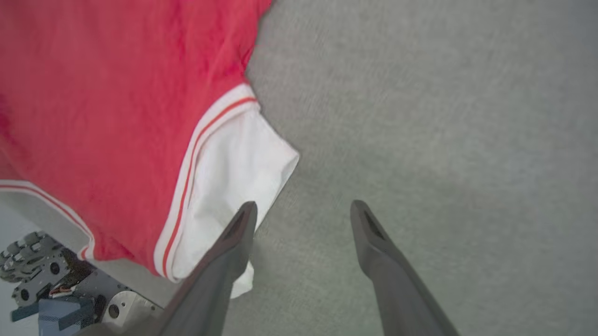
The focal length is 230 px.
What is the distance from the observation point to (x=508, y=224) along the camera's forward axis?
0.157 m

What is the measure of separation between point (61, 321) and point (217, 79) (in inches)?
19.24

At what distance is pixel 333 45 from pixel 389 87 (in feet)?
0.173

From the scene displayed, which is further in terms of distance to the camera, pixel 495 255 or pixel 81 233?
pixel 81 233

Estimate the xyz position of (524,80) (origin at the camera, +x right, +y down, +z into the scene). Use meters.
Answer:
(0.166, -0.064, 0.161)

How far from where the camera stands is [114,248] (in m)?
0.197

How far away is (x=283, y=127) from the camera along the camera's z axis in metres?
0.177

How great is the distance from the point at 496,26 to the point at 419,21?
5.6 cm

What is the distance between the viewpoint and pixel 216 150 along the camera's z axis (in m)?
0.165

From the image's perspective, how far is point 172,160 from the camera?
17.7cm

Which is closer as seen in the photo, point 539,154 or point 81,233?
point 539,154

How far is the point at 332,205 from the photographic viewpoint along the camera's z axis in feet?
0.568

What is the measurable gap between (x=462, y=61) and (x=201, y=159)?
0.201 meters

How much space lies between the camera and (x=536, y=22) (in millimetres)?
158

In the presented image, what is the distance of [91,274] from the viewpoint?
16.23 inches

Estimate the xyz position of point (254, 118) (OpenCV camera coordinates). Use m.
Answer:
(-0.031, -0.036, 0.168)

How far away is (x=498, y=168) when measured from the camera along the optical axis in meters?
0.159

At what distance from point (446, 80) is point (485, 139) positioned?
5.0 centimetres

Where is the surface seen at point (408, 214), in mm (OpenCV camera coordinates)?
(80, 34, 166)

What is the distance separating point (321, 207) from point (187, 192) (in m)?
0.099
